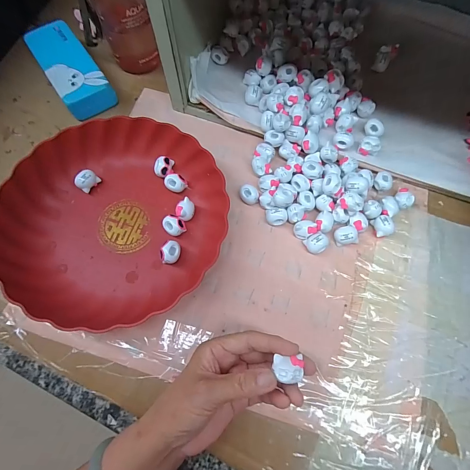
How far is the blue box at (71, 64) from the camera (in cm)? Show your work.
Opposite edges: (42, 26), (101, 113)
True span ≈ 15.4 cm
Apparent span = √((101 − 42)² + (113 − 26)²) = 105 px
Focal length ≈ 290 px
Depth = focal length × true span ÷ apparent span = 290 × 15.4 ÷ 105 = 42.5 cm
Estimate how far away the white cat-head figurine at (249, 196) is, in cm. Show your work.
Opposite edges: (249, 184), (249, 205)
True span ≈ 2.6 cm
Apparent span = 205 − 184 = 21 px
Depth = focal length × true span ÷ apparent span = 290 × 2.6 ÷ 21 = 35.9 cm
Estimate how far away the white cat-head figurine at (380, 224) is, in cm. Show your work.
Opposite edges: (378, 216), (387, 236)
True span ≈ 2.6 cm
Apparent span = √((387 − 378)² + (236 − 216)²) = 22 px
Depth = focal length × true span ÷ apparent span = 290 × 2.6 ÷ 22 = 34.3 cm
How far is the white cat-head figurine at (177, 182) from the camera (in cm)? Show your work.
Opposite edges: (163, 183), (187, 183)
True span ≈ 2.9 cm
Apparent span = 187 − 163 = 24 px
Depth = focal length × true span ÷ apparent span = 290 × 2.9 ÷ 24 = 35.0 cm
